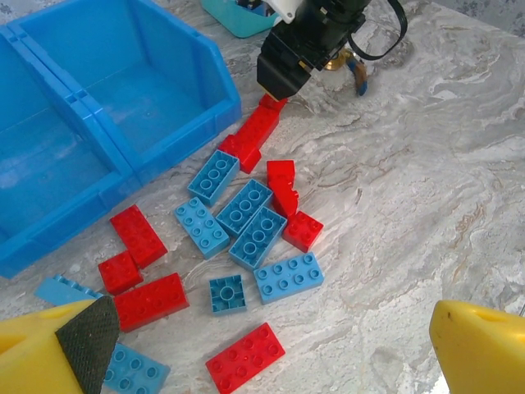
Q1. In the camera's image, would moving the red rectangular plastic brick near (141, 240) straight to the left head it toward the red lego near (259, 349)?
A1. no

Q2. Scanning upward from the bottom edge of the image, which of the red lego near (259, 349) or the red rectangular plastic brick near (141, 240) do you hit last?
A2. the red rectangular plastic brick

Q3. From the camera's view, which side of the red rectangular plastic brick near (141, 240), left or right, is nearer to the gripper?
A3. right

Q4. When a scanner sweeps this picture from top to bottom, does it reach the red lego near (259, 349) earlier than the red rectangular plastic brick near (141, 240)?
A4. no

